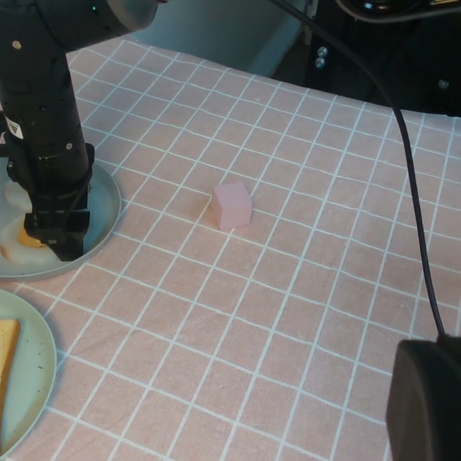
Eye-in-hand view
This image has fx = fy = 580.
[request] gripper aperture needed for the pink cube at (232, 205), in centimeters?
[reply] 4.4 cm.
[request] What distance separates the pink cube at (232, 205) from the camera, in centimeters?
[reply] 62.7 cm.
